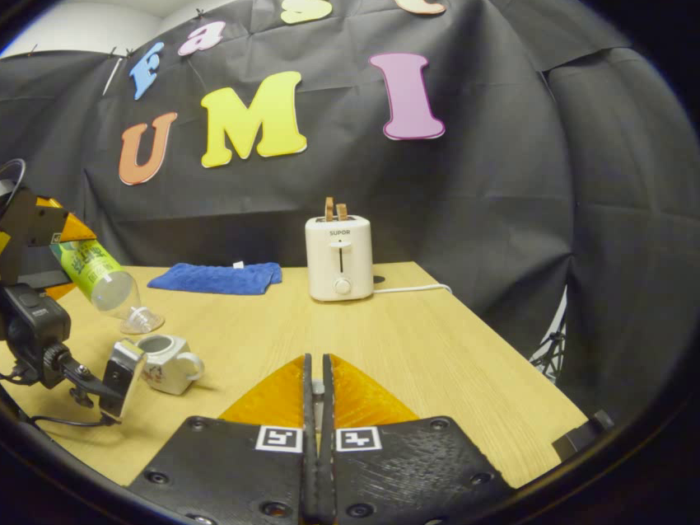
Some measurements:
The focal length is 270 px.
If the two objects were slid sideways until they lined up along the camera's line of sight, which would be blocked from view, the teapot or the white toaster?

the white toaster

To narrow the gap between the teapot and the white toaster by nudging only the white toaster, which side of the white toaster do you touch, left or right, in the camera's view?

right

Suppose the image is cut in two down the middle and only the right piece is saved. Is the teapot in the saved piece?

no

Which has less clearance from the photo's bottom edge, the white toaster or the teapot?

the teapot

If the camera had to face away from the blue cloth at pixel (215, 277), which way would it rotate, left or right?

right

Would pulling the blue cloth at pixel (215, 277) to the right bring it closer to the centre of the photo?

yes

